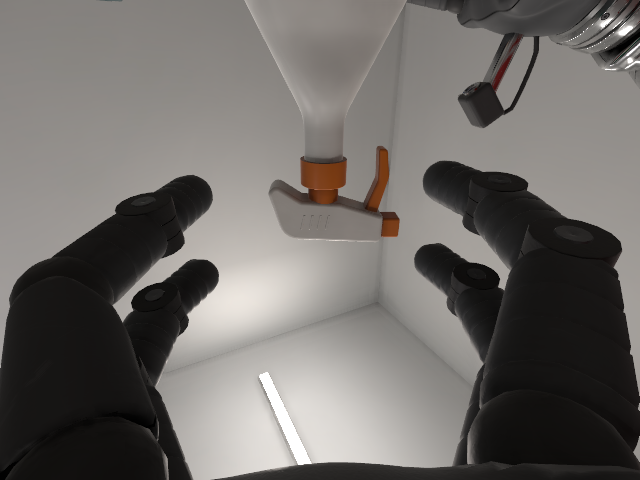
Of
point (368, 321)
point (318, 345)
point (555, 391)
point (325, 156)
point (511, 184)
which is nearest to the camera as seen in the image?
point (555, 391)

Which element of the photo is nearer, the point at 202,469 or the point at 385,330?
the point at 202,469

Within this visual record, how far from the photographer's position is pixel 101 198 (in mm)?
1690

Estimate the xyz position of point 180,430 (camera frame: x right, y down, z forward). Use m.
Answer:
(-0.788, 1.076, 1.891)

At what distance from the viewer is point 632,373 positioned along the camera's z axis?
0.047 meters

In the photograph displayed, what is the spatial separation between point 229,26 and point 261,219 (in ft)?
3.444

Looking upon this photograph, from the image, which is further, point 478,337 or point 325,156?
point 325,156

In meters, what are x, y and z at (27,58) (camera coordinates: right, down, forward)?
(-1.200, -0.745, 1.374)

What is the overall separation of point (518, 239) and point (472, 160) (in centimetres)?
197.1

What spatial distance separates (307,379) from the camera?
2214 mm

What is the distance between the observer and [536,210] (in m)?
0.085

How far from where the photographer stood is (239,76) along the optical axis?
1765 millimetres

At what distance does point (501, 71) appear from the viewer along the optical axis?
0.214 metres

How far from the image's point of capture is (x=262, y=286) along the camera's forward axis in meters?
2.353

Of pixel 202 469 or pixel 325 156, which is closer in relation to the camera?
pixel 325 156

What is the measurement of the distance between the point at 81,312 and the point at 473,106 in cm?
23.8

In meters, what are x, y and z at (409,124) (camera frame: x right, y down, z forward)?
(0.590, -0.761, 2.207)

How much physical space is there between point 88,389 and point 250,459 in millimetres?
2067

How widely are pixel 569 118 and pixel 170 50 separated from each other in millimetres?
1795

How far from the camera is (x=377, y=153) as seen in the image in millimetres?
237

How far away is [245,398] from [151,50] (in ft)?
6.441

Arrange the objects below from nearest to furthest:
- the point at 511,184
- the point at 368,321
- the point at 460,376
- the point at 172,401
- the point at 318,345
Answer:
the point at 511,184 < the point at 172,401 < the point at 460,376 < the point at 318,345 < the point at 368,321

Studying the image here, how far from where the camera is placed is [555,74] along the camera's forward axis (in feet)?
4.590
